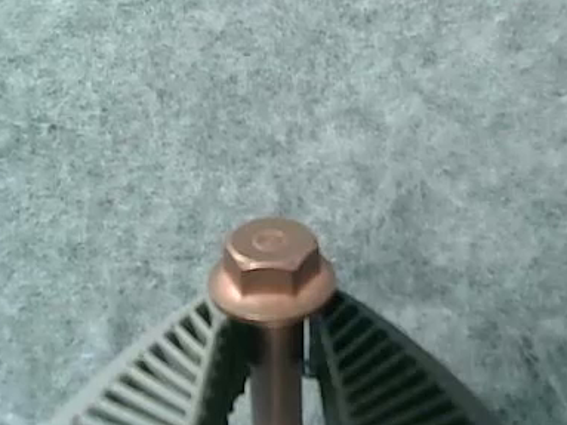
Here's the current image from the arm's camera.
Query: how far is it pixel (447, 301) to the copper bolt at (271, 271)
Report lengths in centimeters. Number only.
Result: 6.8
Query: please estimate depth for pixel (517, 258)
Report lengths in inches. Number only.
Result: 6.3
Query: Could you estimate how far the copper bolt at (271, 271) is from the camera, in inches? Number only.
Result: 4.2
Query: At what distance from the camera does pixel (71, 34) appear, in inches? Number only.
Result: 8.2
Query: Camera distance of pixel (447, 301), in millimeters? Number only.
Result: 158
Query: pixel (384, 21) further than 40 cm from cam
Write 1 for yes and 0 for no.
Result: 0
